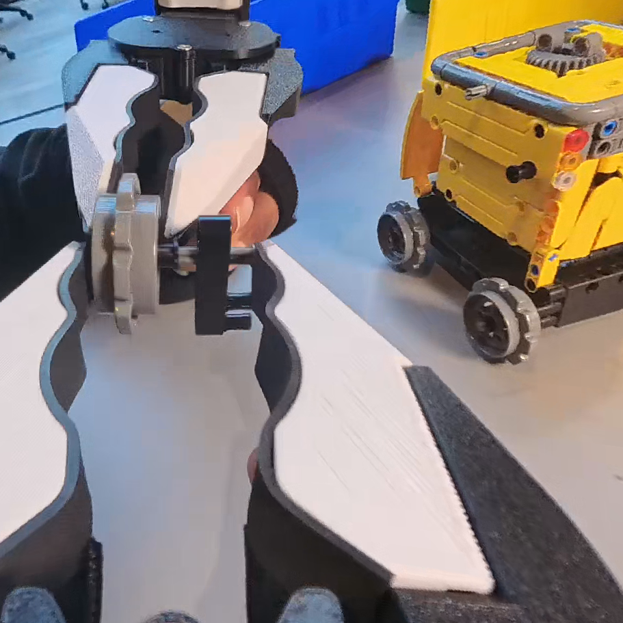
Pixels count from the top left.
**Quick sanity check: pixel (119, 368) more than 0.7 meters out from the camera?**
No

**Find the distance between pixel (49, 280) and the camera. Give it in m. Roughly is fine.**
Pixel (49, 280) sits about 0.11 meters away.

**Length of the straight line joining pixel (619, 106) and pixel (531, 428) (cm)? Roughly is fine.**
Around 13 centimeters, point to point.

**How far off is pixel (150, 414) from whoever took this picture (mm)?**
That's 276 millimeters.

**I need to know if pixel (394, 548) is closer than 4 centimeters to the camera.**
No

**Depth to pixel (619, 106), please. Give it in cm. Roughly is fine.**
I'd estimate 23 centimeters.

